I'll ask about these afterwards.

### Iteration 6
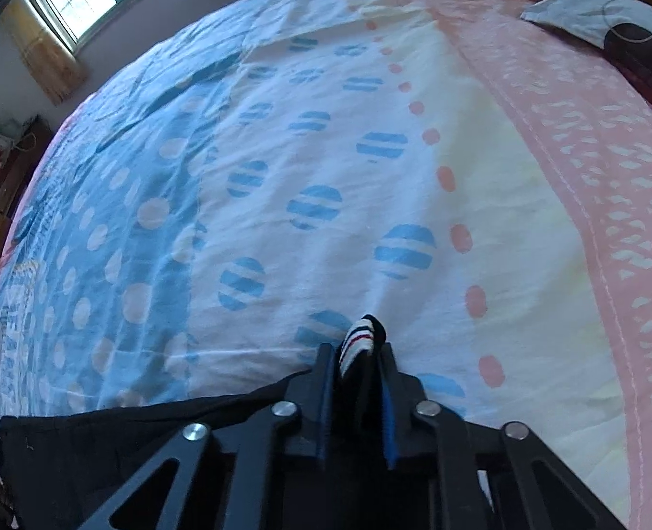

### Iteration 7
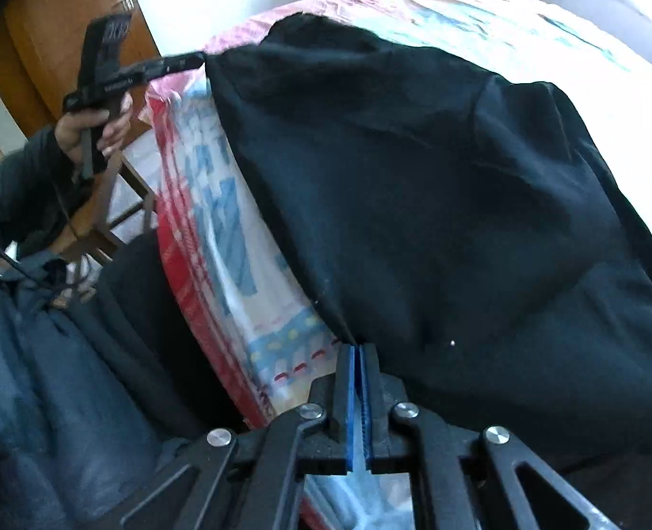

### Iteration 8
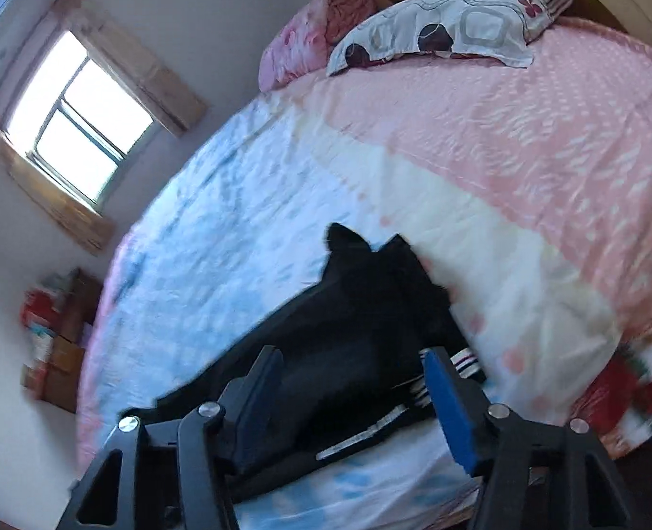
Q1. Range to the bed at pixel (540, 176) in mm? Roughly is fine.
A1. 168

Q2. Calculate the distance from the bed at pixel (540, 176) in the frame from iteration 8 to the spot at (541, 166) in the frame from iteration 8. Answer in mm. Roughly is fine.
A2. 13

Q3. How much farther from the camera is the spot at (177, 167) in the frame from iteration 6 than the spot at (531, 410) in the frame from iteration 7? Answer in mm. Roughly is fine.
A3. 124

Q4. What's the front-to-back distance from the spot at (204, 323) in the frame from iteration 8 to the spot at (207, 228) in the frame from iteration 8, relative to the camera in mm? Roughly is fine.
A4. 211

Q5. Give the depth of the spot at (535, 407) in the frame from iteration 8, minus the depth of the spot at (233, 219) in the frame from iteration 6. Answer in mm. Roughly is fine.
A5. -69

